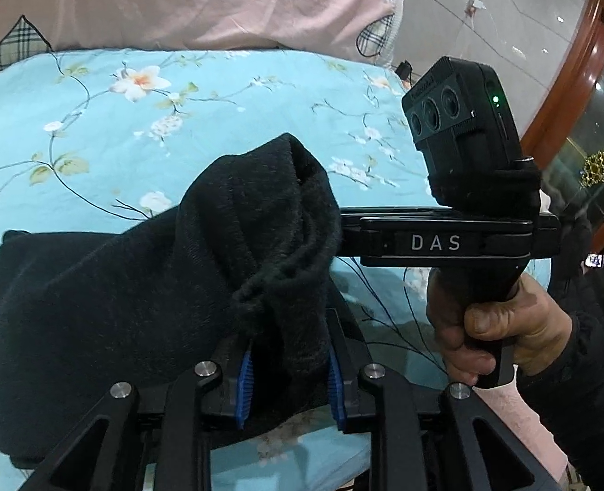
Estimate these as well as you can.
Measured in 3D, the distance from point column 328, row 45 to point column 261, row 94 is 37.6 cm.
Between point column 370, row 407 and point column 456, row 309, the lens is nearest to point column 370, row 407.
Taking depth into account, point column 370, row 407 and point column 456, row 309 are 10.8 cm apart.
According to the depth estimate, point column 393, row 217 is 11.0 cm from the camera.
